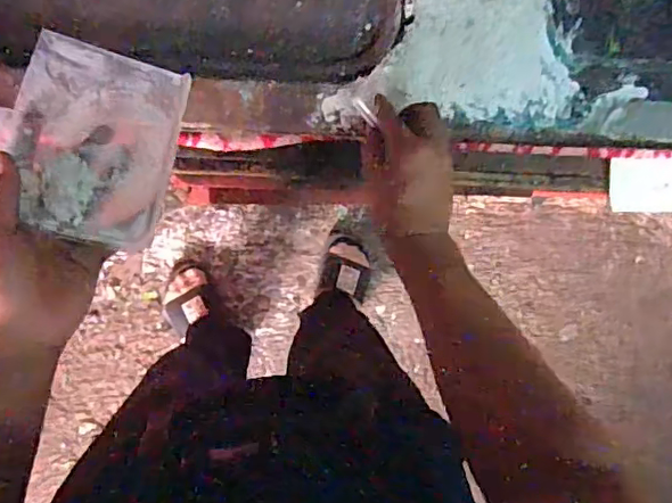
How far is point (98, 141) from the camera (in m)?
0.444
